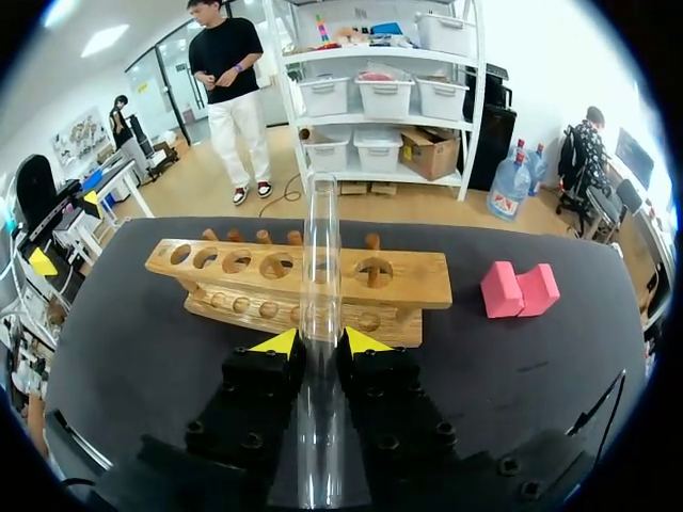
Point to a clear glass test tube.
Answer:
[320,245]

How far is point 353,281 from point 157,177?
3.83m

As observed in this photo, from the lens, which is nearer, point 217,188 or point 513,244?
point 513,244

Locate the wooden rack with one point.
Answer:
[296,280]

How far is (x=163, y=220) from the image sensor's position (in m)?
0.35

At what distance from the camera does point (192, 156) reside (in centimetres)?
285.9

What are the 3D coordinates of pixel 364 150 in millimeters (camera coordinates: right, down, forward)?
(229, -607, 1302)

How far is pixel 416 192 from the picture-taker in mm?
1509

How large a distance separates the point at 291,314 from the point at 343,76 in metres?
1.48

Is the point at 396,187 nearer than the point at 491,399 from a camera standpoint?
No

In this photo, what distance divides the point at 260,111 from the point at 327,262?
5.328 feet

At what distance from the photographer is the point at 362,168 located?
4.645 ft

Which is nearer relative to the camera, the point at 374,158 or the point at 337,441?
the point at 337,441

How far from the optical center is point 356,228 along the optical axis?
0.899ft

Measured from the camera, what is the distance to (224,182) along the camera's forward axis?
203.5 cm

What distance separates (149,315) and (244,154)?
262.9 cm

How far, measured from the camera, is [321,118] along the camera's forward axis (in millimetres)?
1175

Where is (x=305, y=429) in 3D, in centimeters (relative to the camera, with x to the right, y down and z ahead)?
(-1.0, 8.4, 7.9)

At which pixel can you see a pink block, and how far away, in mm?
(515, 290), 147 mm

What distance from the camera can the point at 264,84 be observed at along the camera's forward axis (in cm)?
257.5
